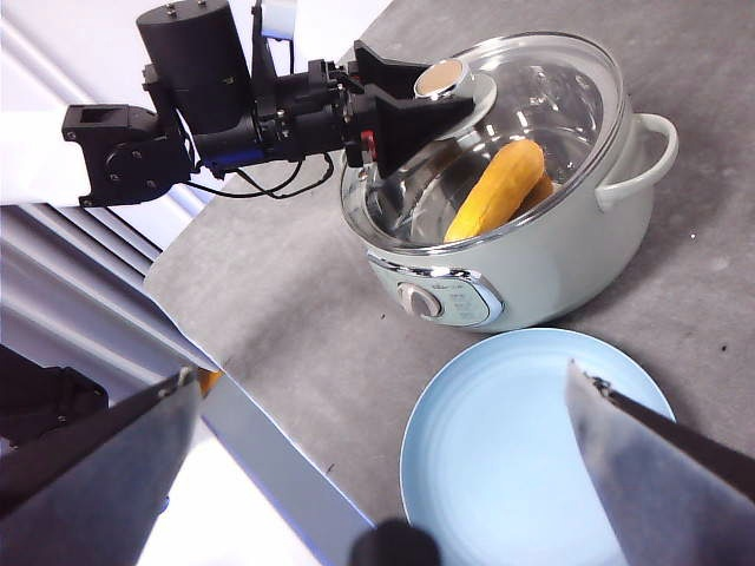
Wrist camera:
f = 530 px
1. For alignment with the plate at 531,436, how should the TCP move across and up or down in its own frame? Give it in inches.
4.3 in right, 7.3 in down
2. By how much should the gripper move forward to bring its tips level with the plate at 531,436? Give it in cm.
21.9 cm
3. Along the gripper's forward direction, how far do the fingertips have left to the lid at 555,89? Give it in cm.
37.3 cm
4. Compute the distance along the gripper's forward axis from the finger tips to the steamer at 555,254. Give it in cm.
24.4 cm
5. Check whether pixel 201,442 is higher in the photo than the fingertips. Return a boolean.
False
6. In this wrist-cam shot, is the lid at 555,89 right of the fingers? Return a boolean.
True
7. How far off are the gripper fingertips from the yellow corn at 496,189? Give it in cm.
35.5 cm
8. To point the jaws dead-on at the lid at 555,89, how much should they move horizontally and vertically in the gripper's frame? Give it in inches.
5.7 in right, 2.4 in up
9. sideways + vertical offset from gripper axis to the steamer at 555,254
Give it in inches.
4.7 in right, 1.8 in down
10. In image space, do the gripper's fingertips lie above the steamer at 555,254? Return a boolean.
False
